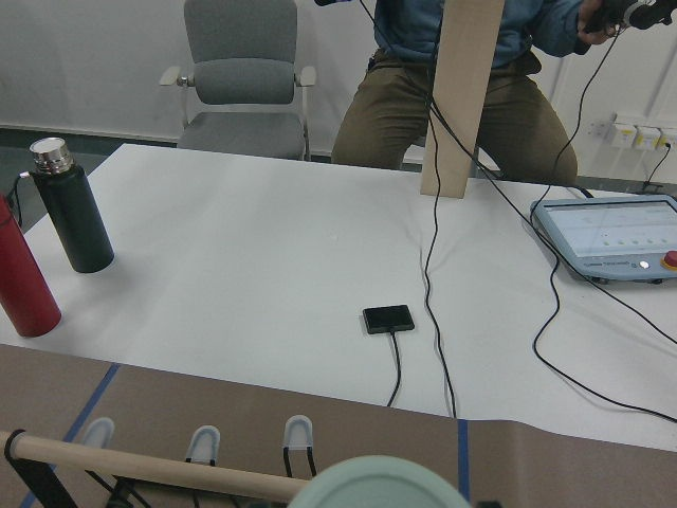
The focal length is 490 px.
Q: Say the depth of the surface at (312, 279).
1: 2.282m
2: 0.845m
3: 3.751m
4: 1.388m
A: 2
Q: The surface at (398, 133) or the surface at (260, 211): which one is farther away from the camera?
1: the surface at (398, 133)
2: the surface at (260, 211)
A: 1
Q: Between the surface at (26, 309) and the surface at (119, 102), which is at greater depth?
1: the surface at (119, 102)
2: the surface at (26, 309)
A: 1
